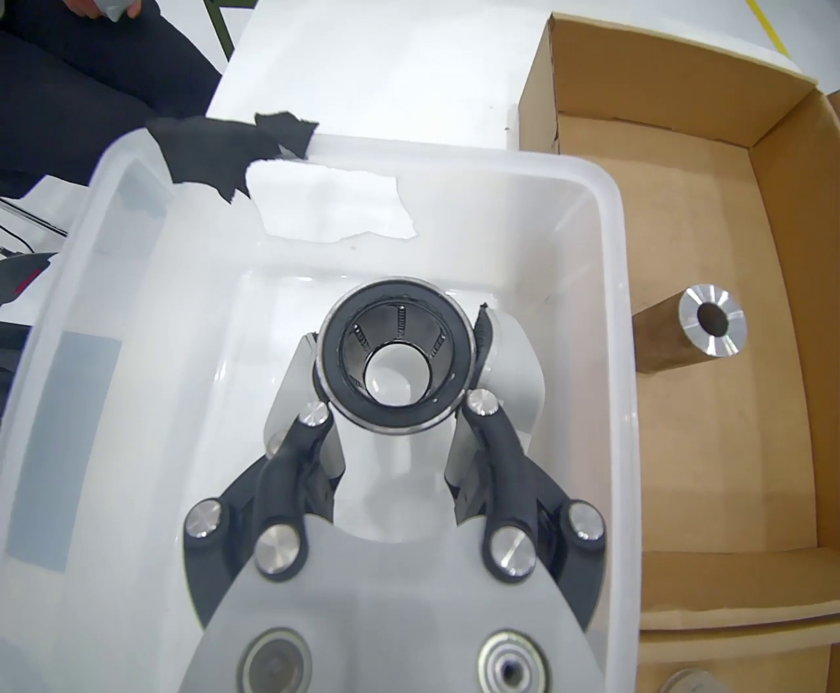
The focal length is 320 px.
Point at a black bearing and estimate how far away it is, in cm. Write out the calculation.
Pixel: (460, 357)
Endpoints: (395, 278), (395, 435)
Size in the image = 435 - 278 = 157 px
Real size ~ 5.2 cm
Distance = focal length * real size / size in the image = 320 * 5.2 / 157 = 10.6 cm
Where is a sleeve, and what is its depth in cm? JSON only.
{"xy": [656, 341], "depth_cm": 16.0}
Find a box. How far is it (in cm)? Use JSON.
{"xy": [720, 427], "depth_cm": 17.7}
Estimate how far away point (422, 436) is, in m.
0.180
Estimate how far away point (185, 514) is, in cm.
16.4
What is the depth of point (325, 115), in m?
0.242
